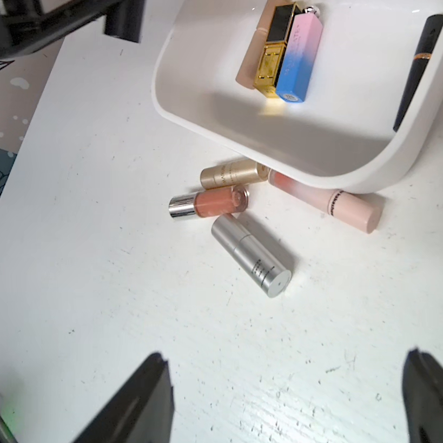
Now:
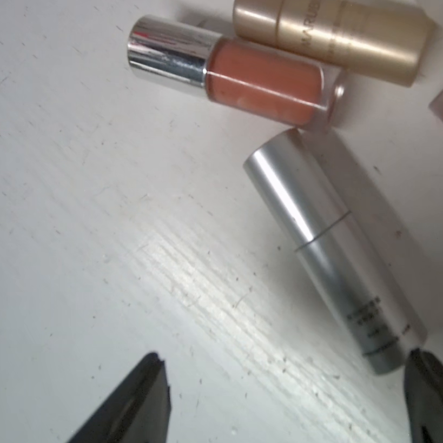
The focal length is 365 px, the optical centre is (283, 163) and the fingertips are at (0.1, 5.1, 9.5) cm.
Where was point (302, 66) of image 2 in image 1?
[225, 189]
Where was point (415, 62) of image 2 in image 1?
[257, 172]
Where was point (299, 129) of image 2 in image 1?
[232, 213]
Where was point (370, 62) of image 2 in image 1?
[245, 178]
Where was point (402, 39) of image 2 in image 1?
[250, 166]
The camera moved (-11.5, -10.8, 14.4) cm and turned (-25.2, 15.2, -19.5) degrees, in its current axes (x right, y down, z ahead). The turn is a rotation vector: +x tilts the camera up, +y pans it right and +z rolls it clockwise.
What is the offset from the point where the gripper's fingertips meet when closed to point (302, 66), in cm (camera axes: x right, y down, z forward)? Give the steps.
In image 1: (225, 189)
Lens distortion: small
With the camera's turn undone = (225, 189) rotated by (25.2, -15.2, 19.5) degrees = (133, -25)
Disparity in x = 133 - 302 = -169 px
Pixels from centre = 133 - 283 = -150 px
Depth = (focal length * move right - pixels from centre * move ahead) / disparity = (365 * (-11.5) - (-150) * 14.4) / (-169) = (-4197.5 - (-2160)) / (-169) = -2037.5 / (-169) = 12.1 cm
Right of the camera: about 0.6 cm
Down from the camera: about -3.0 cm
From the fingertips = (right, down, depth) - fingertips = (0.6, -3.0, 12.1) - (0.1, 5.1, 9.5) = (0.5, -8.1, 2.6) cm
Between the fingers? no
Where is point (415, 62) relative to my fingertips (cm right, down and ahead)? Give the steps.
In image 1: (257, 172)
Lens distortion: small
With the camera's turn undone = (257, 172) rotated by (25.2, -15.2, 19.5) degrees = (177, -30)
Disparity in x = 177 - 415 = -238 px
Pixels from centre = 177 - 283 = -106 px
Depth = (focal length * move right - pixels from centre * move ahead) / disparity = (365 * (-11.5) - (-106) * 14.4) / (-238) = (-4197.5 - (-1526.4)) / (-238) = -2671.1 / (-238) = 11.2 cm
Right of the camera: about 4.1 cm
Down from the camera: about -2.9 cm
From the fingertips = (right, down, depth) - fingertips = (4.1, -2.9, 11.2) - (0.1, 5.1, 9.5) = (4.0, -8.0, 1.7) cm
Between the fingers? no
